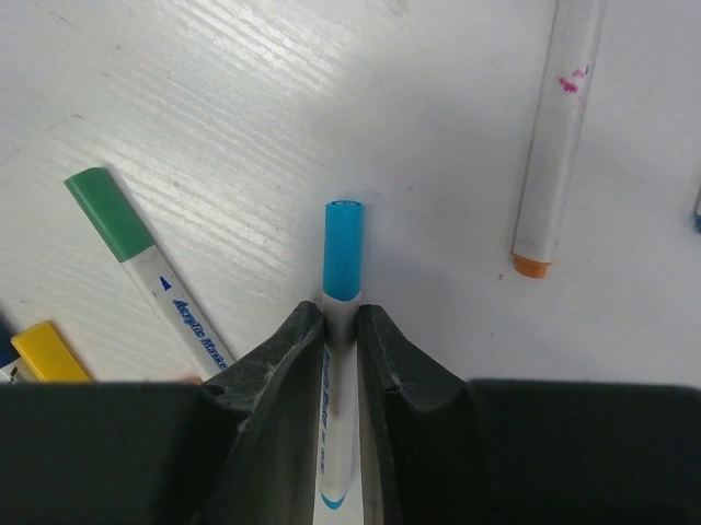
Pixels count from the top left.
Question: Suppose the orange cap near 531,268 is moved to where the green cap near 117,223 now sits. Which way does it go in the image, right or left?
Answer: Left.

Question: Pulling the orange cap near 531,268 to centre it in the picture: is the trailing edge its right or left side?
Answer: Right.

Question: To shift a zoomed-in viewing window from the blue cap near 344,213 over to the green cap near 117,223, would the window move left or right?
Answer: Left.

